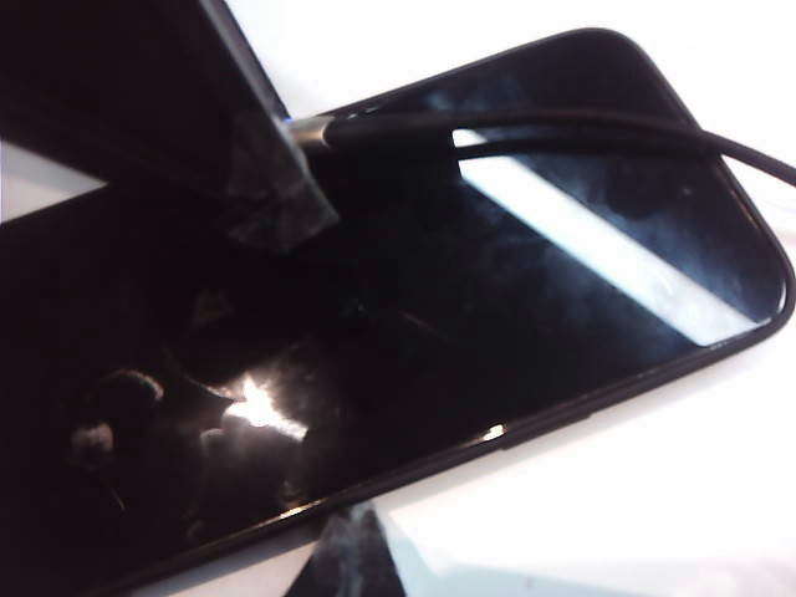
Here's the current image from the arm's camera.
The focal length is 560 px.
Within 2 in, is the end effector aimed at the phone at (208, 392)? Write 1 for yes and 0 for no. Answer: 1
